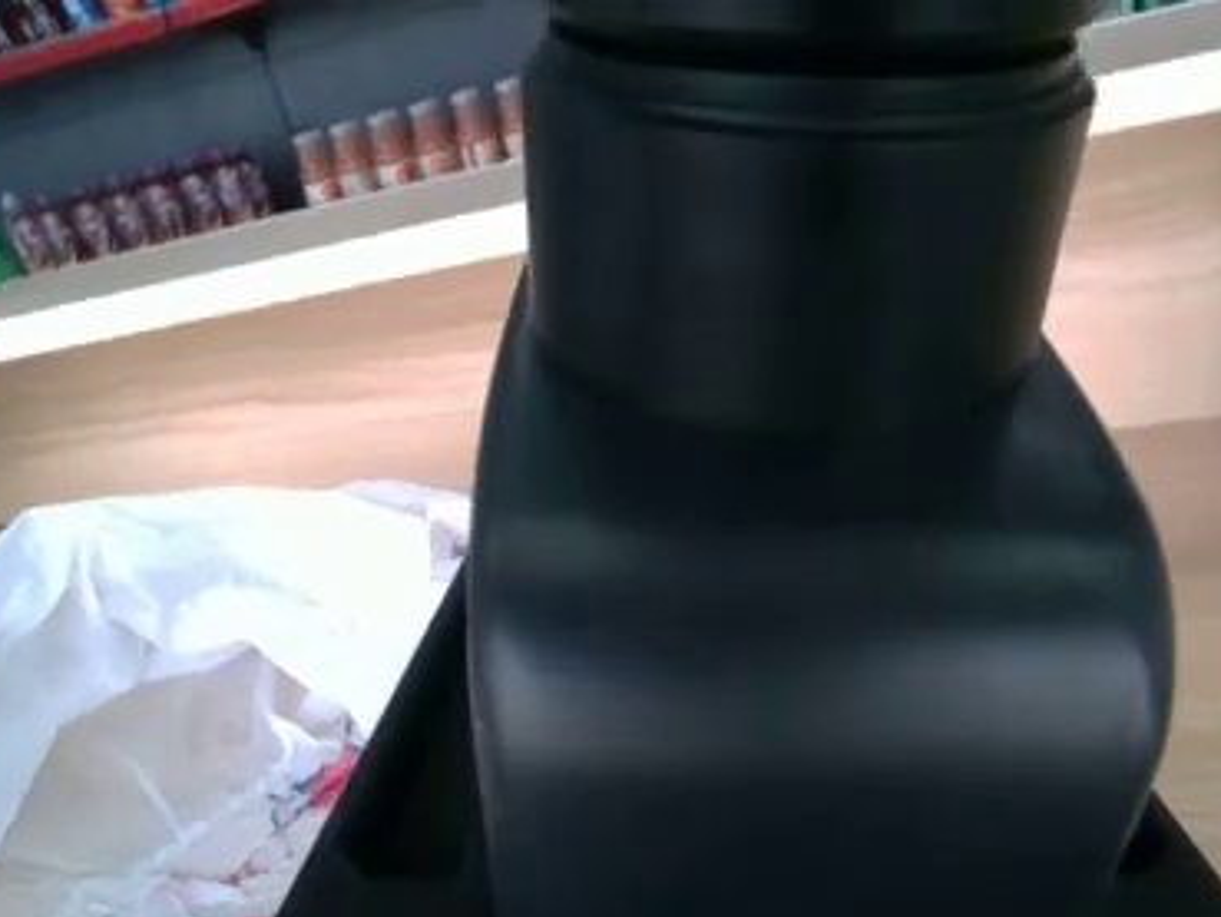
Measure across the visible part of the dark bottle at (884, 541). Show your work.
Actual size ≈ 3.7 cm
Opposite edges: (474, 541), (1156, 541)
Size in pixels = 1156 - 474 = 682 px
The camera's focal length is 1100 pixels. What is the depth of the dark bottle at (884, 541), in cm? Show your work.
Distance = focal length · actual size / size in pixels = 1100 · 3.7 / 682 = 6.0 cm
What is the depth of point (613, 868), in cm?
6.1
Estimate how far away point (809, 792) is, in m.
0.06
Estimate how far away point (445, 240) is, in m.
0.43
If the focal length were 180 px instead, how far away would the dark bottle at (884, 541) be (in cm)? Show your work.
Distance = focal length · actual size / size in pixels = 180 · 3.7 / 682 = 1.0 cm
